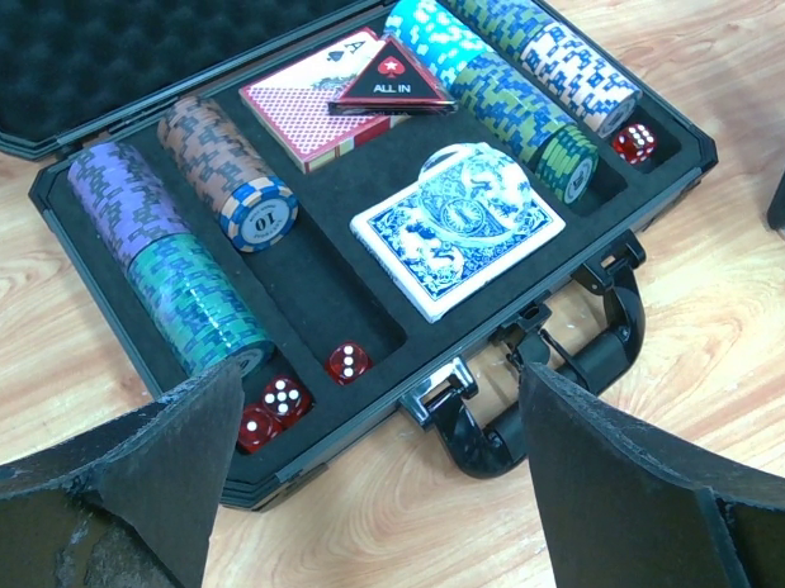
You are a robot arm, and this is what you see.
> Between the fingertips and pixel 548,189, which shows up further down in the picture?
the fingertips
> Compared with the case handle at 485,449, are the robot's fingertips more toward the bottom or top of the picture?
top
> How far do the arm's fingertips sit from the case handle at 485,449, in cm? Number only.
13.5
